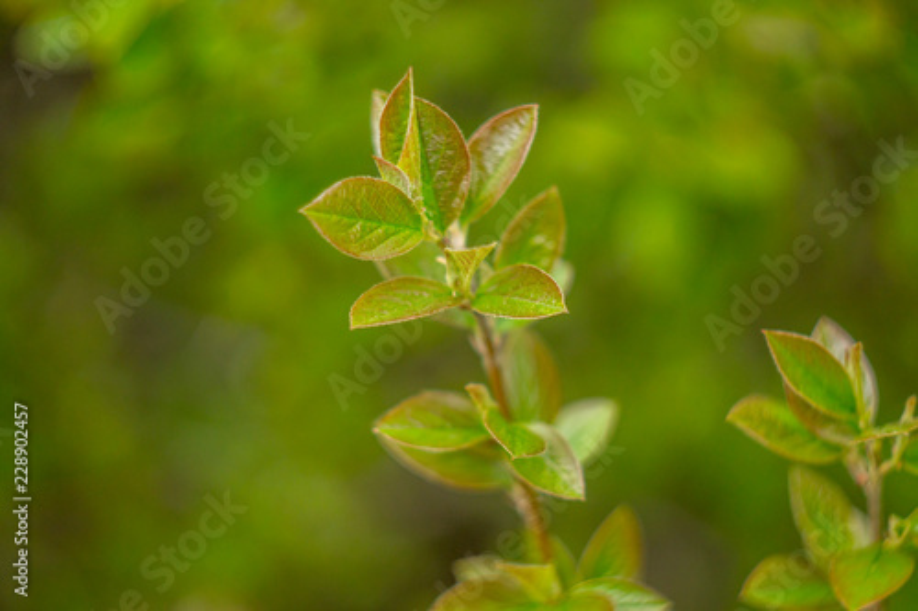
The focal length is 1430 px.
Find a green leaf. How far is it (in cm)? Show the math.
Position in the image: (437, 164)
Opposite edges: (425, 99), (445, 230)
Apparent size = √((445 − 425)² + (230 − 99)²) = 133 px
Actual size ≈ 2.8 cm
Distance from the camera = focal length × actual size ÷ apparent size = 1430 × 2.8 ÷ 133 = 30.1 cm
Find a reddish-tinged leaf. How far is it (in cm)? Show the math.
Position in the image: (366, 219)
Opposite edges: (305, 206), (423, 233)
Apparent size = √((423 − 305)² + (233 − 206)²) = 121 px
Actual size ≈ 2.5 cm
Distance from the camera = focal length × actual size ÷ apparent size = 1430 × 2.5 ÷ 121 = 29.5 cm
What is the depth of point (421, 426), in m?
0.319
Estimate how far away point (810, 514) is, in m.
0.327
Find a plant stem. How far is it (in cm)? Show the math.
Position in the image: (500, 397)
Opposite edges: (476, 312), (546, 562)
Apparent size = √((546 − 476)² + (562 − 312)²) = 260 px
Actual size ≈ 5.9 cm
Distance from the camera = focal length × actual size ÷ apparent size = 1430 × 5.9 ÷ 260 = 32.5 cm
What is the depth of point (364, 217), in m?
0.295
